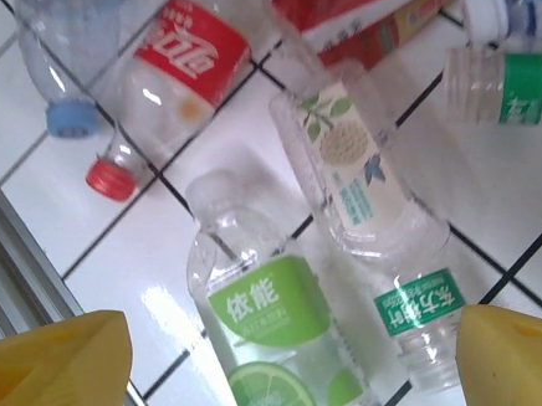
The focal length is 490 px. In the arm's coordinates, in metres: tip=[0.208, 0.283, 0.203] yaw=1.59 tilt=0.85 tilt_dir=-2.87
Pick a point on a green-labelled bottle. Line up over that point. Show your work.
Green-labelled bottle: at (276, 328)
Going straight down, the gripper lands at: (383, 332)
Error right in the image ~ -0.046 m
Error up in the image ~ 0.002 m
Image right, in the arm's axes = (cos(yaw), sin(yaw)) = (cos(1.59), sin(1.59)) = (-0.019, 1.000)
Image up, in the arm's axes = (-sin(yaw), cos(yaw)) = (-1.000, -0.019)
Move = error right * image right + error up * image up = -0.046 * (-0.019, 1.000) + 0.002 * (-1.000, -0.019) = (-0.001, -0.046) m
New position = tip + move = (0.208, 0.283) + (-0.001, -0.046) = (0.207, 0.237) m
Distance to move = sqrt((-0.001)**2 + (-0.046)**2) = 0.046 m
Lined up before the move (within 0.02 m)? 0.046 >= 0.02, so no
